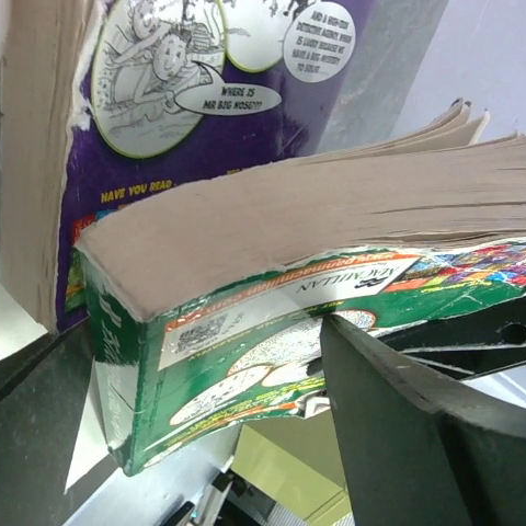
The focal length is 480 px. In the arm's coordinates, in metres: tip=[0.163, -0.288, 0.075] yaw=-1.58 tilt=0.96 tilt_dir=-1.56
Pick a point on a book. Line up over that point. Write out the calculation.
Book: pixel (407, 230)
Where the gripper would land: (206, 323)
Gap right in the picture: about 0.020 m
Gap up in the picture: about 0.049 m
Picture right, in the arm's axes = (cos(yaw), sin(yaw)) = (cos(-1.58), sin(-1.58)) = (-0.009, -1.000)
Picture up, in the arm's axes = (-sin(yaw), cos(yaw)) = (1.000, -0.009)
Move = gap right * picture right + gap up * picture up = 0.020 * (-0.009, -1.000) + 0.049 * (1.000, -0.009) = (0.049, -0.020) m
New position = tip + move = (0.163, -0.288) + (0.049, -0.020) = (0.212, -0.308) m
Length of the move = sqrt(0.049^2 + (-0.020)^2) = 0.053 m
Lined up to begin with (within 0.02 m)? 0.053 >= 0.02, so no
